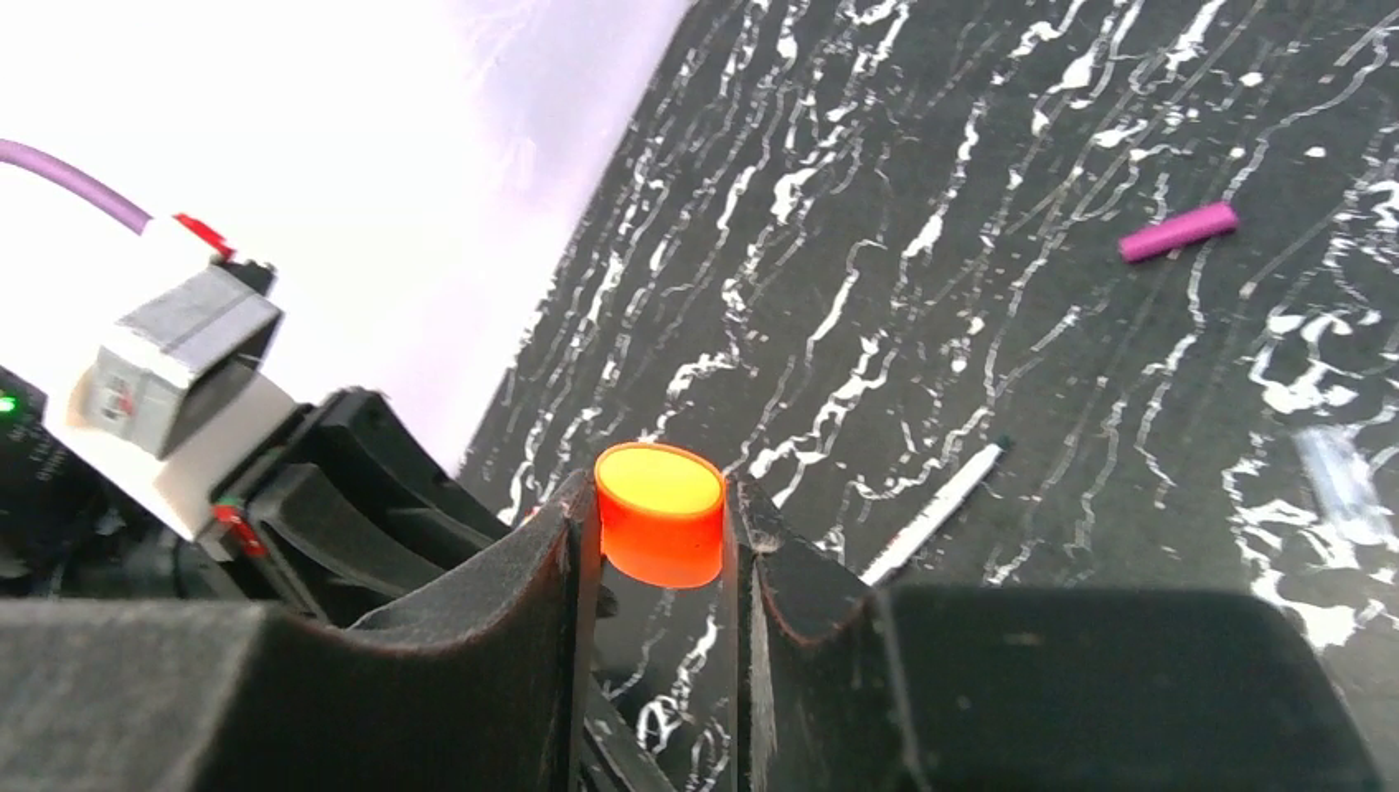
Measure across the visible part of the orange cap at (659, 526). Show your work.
True size ≈ 2.8 cm
Edges: (659, 444), (659, 584)
Size in pixels = 584 − 444 = 140 px
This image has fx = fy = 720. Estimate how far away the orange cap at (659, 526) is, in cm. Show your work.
Distance = focal length × true size / size in pixels = 720 × 2.8 / 140 = 14.4 cm
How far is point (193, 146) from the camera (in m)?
0.530
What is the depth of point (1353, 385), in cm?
25.4
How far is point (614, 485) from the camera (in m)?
0.134
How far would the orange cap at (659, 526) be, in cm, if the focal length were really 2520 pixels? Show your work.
Distance = focal length × true size / size in pixels = 2520 × 2.8 / 140 = 50.4 cm
